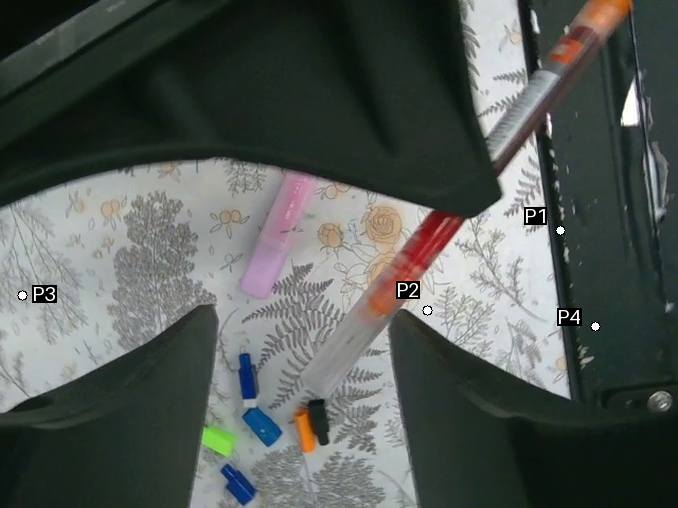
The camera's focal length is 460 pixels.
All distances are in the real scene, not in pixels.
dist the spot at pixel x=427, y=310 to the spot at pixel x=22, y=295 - 12.8 inches
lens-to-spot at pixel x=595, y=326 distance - 13.3 inches
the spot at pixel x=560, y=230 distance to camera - 13.1 inches
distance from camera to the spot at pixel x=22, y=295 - 14.0 inches
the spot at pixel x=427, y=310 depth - 13.5 inches
